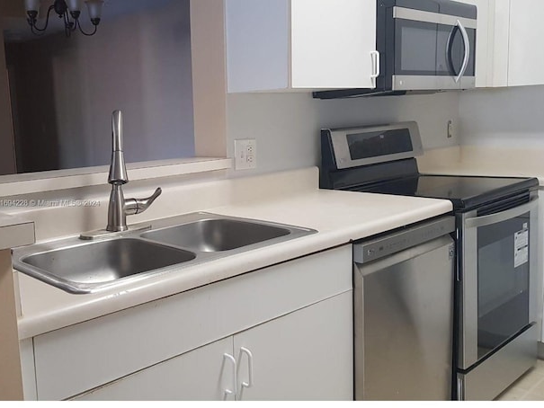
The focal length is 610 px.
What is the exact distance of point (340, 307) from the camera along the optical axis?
176cm

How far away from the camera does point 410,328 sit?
1.98 metres

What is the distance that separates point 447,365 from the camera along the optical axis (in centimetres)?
220

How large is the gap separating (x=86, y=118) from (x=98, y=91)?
0.29 meters

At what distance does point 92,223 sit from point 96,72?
2671mm

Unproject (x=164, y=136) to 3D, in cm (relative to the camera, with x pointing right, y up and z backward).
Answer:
(-63, 39, -355)

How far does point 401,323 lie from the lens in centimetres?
193

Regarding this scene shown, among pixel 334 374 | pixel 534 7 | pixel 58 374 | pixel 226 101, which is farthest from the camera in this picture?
pixel 534 7

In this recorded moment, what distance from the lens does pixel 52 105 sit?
4.92 metres

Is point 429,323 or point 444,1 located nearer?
point 429,323

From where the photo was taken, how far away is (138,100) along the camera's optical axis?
3727 millimetres

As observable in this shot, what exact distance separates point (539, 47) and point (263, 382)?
7.04ft

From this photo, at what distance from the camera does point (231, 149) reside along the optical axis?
2.18 meters

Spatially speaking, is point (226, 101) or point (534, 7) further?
point (534, 7)

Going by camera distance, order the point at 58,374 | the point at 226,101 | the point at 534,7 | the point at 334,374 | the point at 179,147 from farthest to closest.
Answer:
the point at 179,147 → the point at 534,7 → the point at 226,101 → the point at 334,374 → the point at 58,374

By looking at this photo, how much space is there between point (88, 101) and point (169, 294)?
337 cm

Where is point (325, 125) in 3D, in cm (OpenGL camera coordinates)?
(23, 33, -256)

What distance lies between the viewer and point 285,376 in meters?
1.60

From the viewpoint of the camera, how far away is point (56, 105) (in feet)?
16.0

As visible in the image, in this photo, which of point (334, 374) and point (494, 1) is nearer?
point (334, 374)

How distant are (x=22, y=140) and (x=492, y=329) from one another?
14.8ft

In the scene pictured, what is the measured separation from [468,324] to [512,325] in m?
0.42

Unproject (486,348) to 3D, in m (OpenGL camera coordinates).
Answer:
(0.82, -0.55, -2.33)
